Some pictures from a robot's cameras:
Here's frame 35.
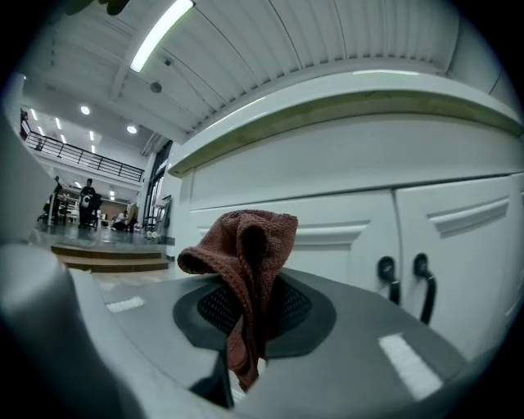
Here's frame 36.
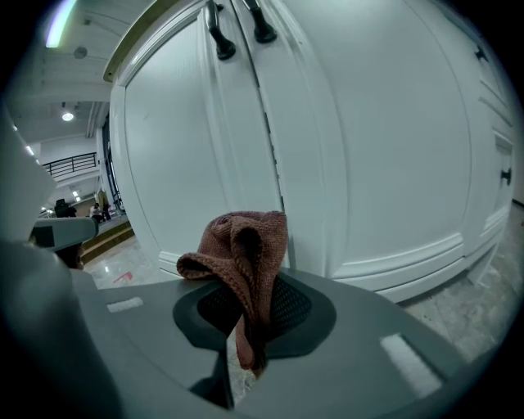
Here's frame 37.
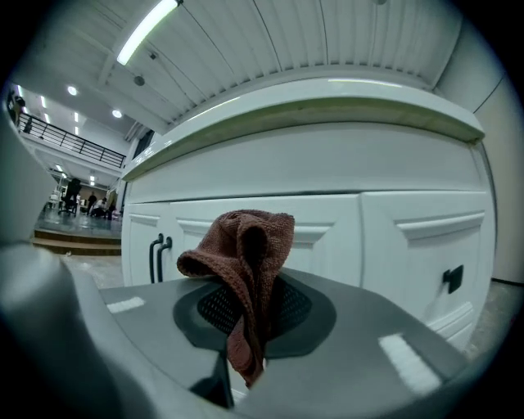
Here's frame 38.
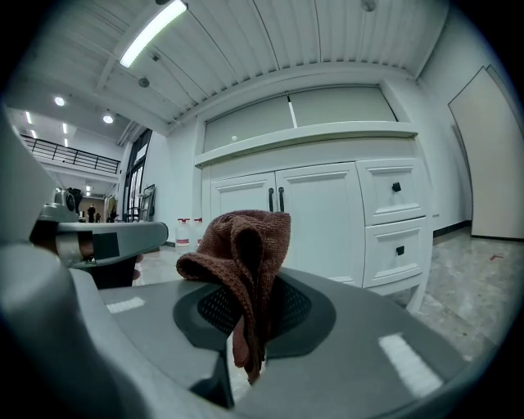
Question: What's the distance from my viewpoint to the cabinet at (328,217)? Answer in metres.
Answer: 0.381 m.

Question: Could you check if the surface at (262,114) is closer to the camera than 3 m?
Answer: Yes.

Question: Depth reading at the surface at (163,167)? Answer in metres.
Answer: 2.370 m.

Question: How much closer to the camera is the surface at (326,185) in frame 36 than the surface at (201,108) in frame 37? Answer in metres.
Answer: 1.800 m.

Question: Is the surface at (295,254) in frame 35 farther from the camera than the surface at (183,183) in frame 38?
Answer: No.

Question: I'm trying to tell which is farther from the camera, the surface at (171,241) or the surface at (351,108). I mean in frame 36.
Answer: The surface at (171,241).

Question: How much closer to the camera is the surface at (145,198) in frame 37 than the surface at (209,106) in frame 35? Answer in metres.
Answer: 1.679 m.

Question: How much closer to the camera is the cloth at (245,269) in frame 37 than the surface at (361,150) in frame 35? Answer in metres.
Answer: 0.025 m.

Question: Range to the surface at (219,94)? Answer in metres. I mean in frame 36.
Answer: 0.081 m.

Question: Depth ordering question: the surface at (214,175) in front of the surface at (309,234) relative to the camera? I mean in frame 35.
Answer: No.

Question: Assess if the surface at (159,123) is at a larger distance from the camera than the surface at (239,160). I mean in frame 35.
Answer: Yes.

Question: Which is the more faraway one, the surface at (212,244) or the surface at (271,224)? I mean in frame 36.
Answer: The surface at (212,244).

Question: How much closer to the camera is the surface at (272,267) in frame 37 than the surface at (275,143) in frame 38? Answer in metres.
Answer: 0.346 m.

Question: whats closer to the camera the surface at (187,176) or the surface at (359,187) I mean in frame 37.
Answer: The surface at (359,187).

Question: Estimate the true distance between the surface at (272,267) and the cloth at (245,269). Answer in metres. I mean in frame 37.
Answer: 0.019 m.

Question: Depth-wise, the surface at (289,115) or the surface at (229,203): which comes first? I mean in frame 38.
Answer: The surface at (229,203).

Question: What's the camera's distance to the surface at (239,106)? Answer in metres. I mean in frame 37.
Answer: 0.140 m.

